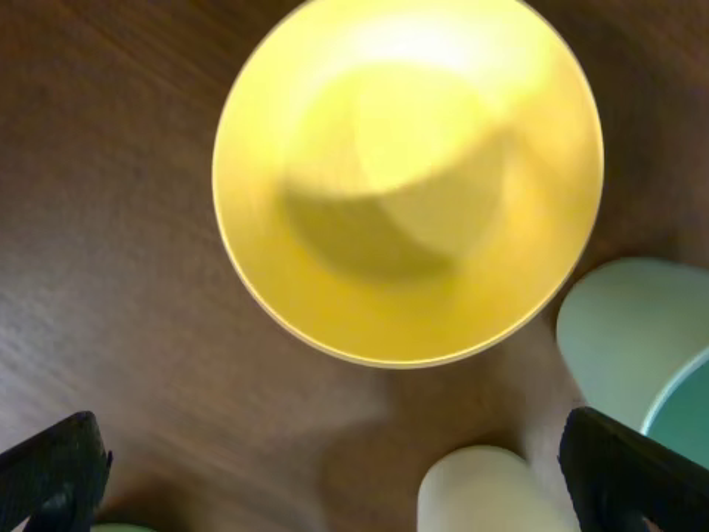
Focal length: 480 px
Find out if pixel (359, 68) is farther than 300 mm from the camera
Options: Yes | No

No

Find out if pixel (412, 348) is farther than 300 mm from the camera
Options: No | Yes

No

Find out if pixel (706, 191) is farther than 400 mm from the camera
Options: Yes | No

No

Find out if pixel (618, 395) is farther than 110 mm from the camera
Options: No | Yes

Yes

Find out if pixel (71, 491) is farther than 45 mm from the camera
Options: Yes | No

Yes

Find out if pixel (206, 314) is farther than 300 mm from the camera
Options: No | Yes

No

